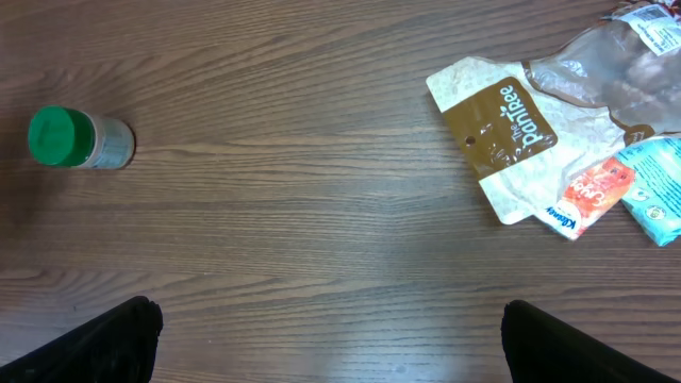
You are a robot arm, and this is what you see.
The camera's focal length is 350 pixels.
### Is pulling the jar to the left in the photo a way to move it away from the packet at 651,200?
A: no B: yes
B

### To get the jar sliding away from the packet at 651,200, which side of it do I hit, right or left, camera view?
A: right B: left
A

